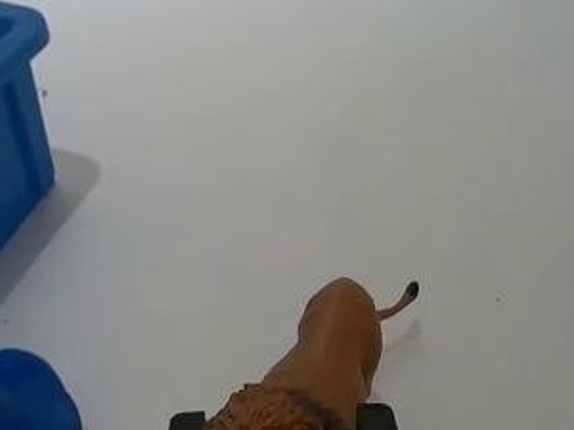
**Question:** Estimate how far from the lens the spot at pixel (x=127, y=29) is. Report lengths in meters. Use a full sentence.
**Answer:** Measured from the camera, the spot at pixel (x=127, y=29) is 0.411 metres away.

**Question:** Could you tell me how far apart the spot at pixel (x=37, y=25) and the spot at pixel (x=115, y=134) really are? Report lengths in meters. Use a full sentence.
**Answer:** The real-world distance between the spot at pixel (x=37, y=25) and the spot at pixel (x=115, y=134) is approximately 0.082 metres.

**Question:** How far is the spot at pixel (x=37, y=25) from me, looking through this camera? Report lengths in meters. Use a full sentence.
**Answer:** From the viewpoint of this photo, the spot at pixel (x=37, y=25) is 0.265 metres away.

**Question:** I want to know how far the spot at pixel (x=220, y=230) is from the camera. Report lengths in meters. Use a full sentence.
**Answer:** From the viewpoint of this photo, the spot at pixel (x=220, y=230) is 0.292 metres away.

